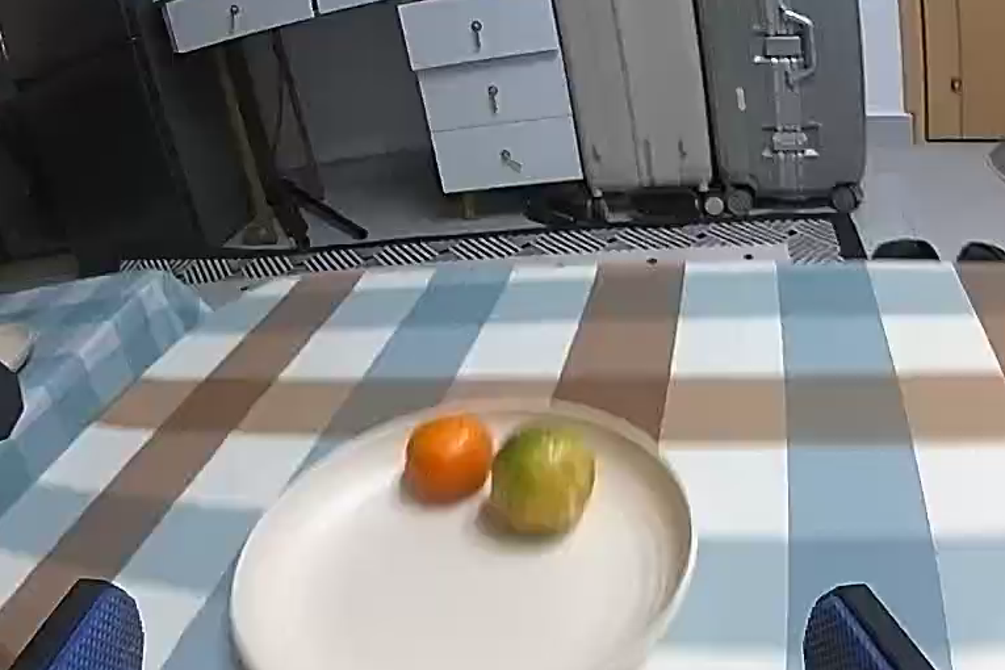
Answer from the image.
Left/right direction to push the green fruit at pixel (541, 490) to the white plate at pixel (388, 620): left.
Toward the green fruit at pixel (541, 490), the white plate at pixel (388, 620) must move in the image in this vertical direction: up.
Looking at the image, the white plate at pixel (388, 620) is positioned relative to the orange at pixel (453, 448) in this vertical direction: down.
